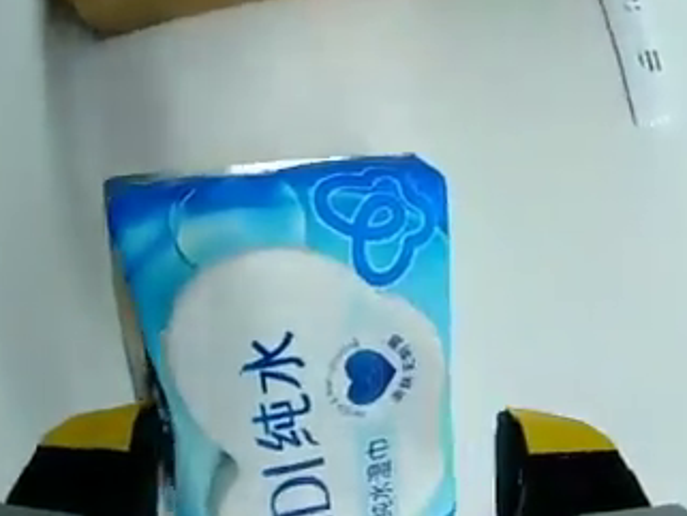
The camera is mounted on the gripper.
Is the spot at (551, 365) or is the spot at (118, 326) the farther one from the camera? Use a full sentence. Answer: From the camera's viewpoint, the farther of the spot at (551, 365) and the spot at (118, 326) is the spot at (551, 365).
between the spot at (424, 270) and the spot at (281, 31) which is further from camera
Use a full sentence. Answer: Given the spot at (424, 270) and the spot at (281, 31), the farther one from the lens is the spot at (281, 31).
How much farther away does the spot at (589, 337) sit than the spot at (309, 296)? Round it. Use a full sentence. Answer: How much farther the spot at (589, 337) is than the spot at (309, 296) from the camera: 10 centimeters.
how far is the spot at (281, 31) from the spot at (309, 296) in real life
Round it. Use a full sentence. Answer: The Euclidean distance from the spot at (309, 296) to the spot at (281, 31) measures 11 centimeters.
Camera-to-spot at (71, 155) range? Round it. Use a full sentence. Answer: In camera coordinates, the spot at (71, 155) has a depth of 15 centimeters.
